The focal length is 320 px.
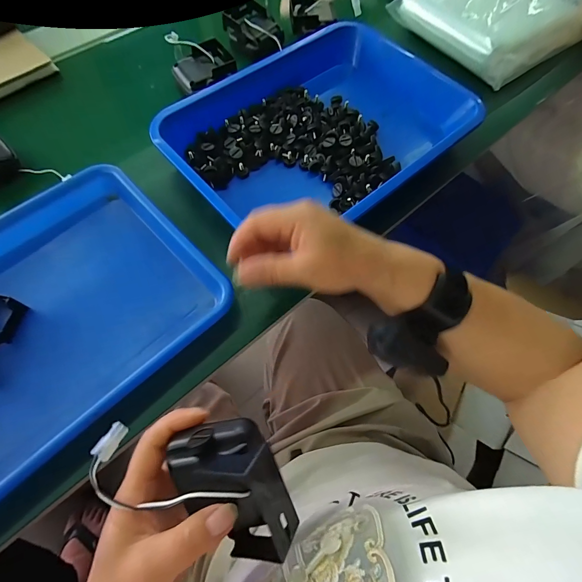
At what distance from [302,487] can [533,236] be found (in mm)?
1014

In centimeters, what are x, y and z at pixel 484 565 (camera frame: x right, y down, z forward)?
(10.6, 15.0, 17.6)

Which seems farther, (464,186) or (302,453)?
(464,186)

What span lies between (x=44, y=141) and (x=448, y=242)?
2.626 ft

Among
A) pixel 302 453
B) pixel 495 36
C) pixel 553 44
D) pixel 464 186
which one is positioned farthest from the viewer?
pixel 464 186

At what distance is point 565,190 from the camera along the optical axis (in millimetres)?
753

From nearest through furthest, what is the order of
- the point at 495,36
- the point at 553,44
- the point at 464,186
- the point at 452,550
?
the point at 452,550 → the point at 495,36 → the point at 553,44 → the point at 464,186

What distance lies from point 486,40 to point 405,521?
610 mm

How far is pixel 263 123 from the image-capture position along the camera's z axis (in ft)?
1.39

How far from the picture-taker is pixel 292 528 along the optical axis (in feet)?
0.62

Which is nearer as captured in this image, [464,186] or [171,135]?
[171,135]

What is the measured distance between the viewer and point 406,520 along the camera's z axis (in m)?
0.21

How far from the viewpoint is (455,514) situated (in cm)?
19.8

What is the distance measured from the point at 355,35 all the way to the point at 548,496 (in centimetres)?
57.2

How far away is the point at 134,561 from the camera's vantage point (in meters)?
0.18

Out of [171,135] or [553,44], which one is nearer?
[171,135]

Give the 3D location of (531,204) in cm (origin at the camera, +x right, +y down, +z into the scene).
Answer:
(64.8, -23.3, 86.7)

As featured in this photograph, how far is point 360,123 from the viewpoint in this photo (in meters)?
0.44

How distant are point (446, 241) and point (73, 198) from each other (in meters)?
0.73

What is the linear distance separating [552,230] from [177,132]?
974mm

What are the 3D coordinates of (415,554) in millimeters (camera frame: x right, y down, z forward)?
(75, 159, 194)

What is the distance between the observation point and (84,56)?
19.34 inches

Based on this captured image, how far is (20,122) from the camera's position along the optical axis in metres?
0.47
